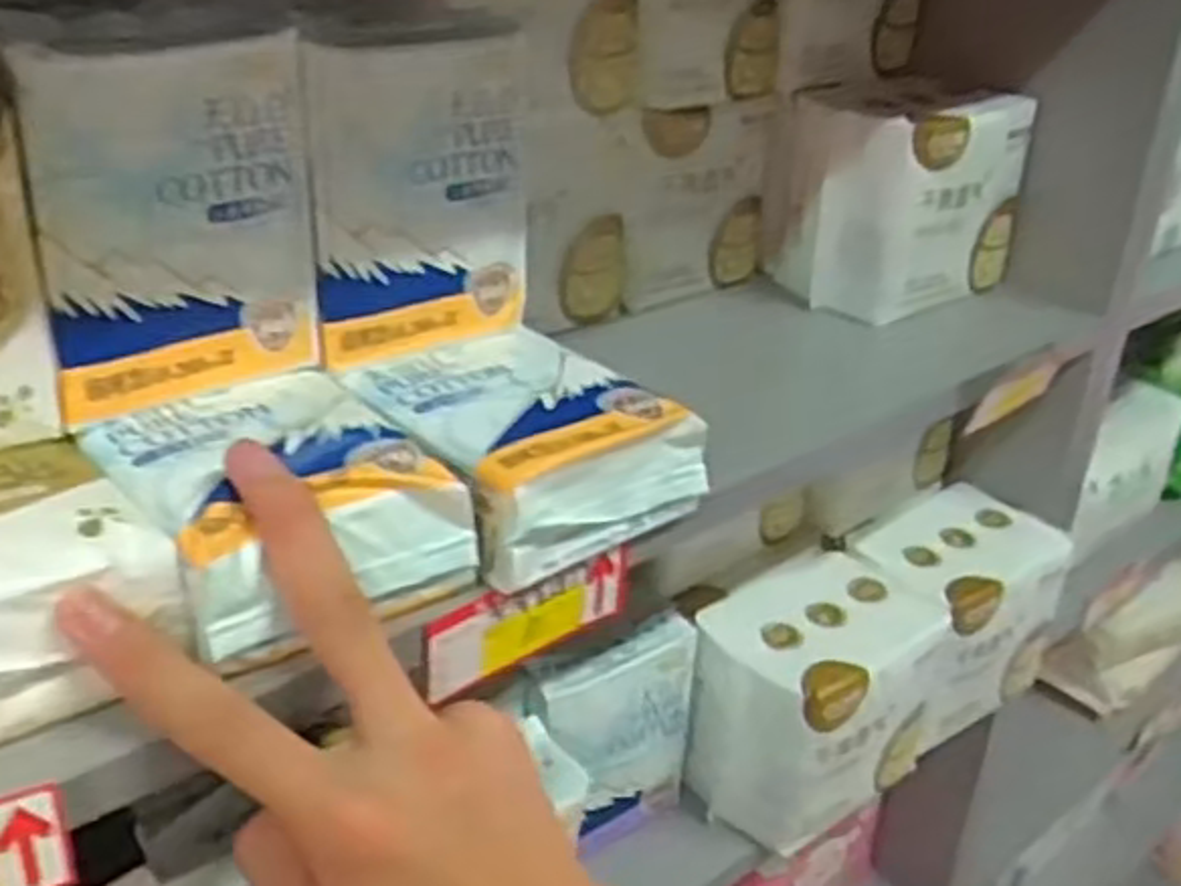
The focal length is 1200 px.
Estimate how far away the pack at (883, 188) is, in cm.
67.1
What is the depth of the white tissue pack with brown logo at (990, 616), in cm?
72.4
